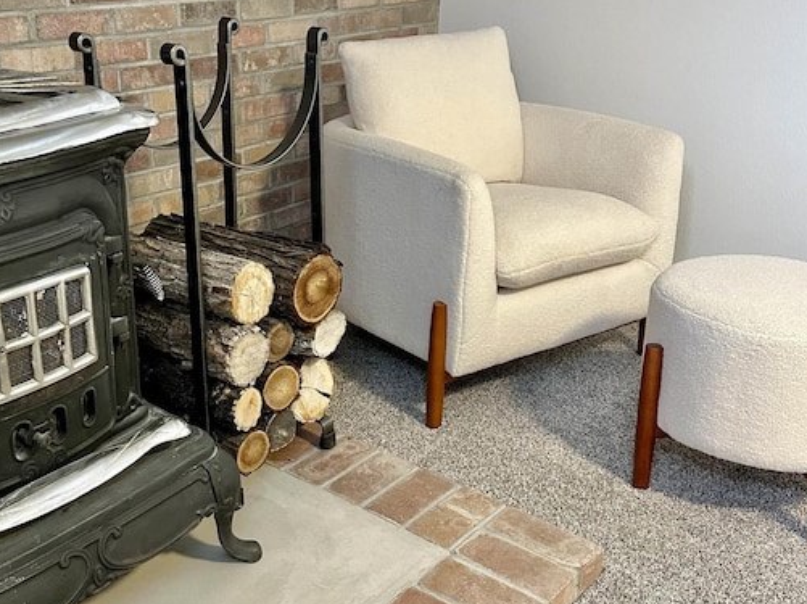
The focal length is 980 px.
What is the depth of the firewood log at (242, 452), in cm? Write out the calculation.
Edges: (220, 443), (270, 443)
True span ≈ 10.8 cm
Apparent span = 270 - 220 = 50 px
Depth = focal length × true span / apparent span = 980 × 10.8 / 50 = 211.7 cm
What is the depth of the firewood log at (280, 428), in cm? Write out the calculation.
Edges: (276, 412), (285, 448)
True span ≈ 8.4 cm
Apparent span = √((285 - 276)² + (448 - 412)²) = 37 px
Depth = focal length × true span / apparent span = 980 × 8.4 / 37 = 222.5 cm
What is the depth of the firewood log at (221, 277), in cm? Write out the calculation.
Edges: (133, 261), (274, 298)
True span ≈ 31.0 cm
Apparent span = √((274 - 133)² + (298 - 261)²) = 146 px
Depth = focal length × true span / apparent span = 980 × 31.0 / 146 = 208.1 cm
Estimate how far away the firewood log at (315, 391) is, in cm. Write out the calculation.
Edges: (319, 358), (305, 424)
True span ≈ 15.6 cm
Apparent span = √((319 - 305)² + (424 - 358)²) = 67 px
Depth = focal length × true span / apparent span = 980 × 15.6 / 67 = 228.2 cm
